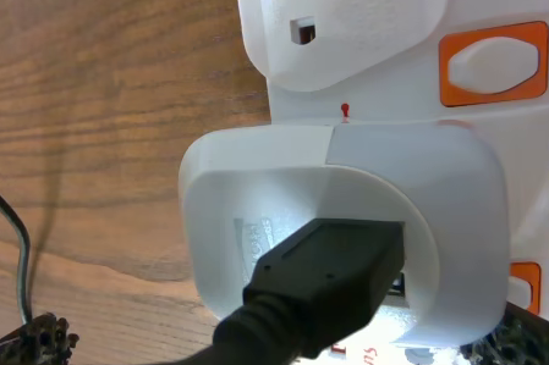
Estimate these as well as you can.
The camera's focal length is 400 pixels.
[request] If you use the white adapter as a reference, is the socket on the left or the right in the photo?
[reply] right
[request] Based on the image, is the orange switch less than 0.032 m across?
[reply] yes
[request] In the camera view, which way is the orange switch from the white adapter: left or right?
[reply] right
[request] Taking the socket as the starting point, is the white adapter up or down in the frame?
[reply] down
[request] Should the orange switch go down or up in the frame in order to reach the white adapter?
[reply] down
